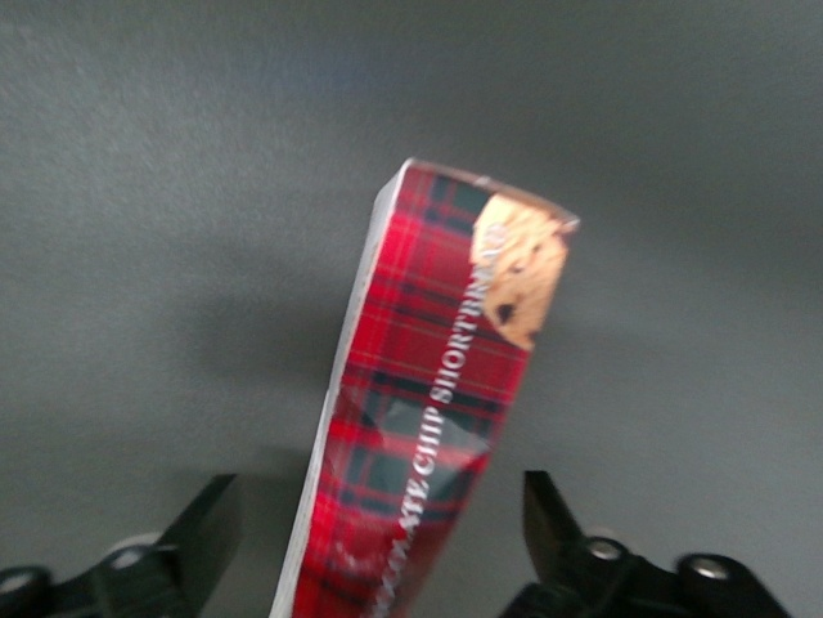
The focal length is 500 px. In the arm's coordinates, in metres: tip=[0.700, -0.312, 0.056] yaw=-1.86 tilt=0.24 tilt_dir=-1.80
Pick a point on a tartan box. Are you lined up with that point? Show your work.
Tartan box: pixel (430, 386)
Going straight down, the gripper lands at: (378, 475)
Offset right in the picture ≈ 0.014 m
Offset up in the picture ≈ 0.032 m
Picture right, in the arm's axes = (cos(yaw), sin(yaw)) = (cos(-1.86), sin(-1.86)) = (-0.285, -0.958)
Picture up, in the arm's axes = (-sin(yaw), cos(yaw)) = (0.958, -0.285)
Move = offset right * picture right + offset up * picture up = 0.014 * (-0.285, -0.958) + 0.032 * (0.958, -0.285) = (0.027, -0.023) m
Target = tip + move = (0.700, -0.312) + (0.027, -0.023) = (0.727, -0.335) m
Distance to move = sqrt(0.027^2 + (-0.023)^2) = 0.035 m
Lined up (within 0.02 m)? 0.035 >= 0.02, so no
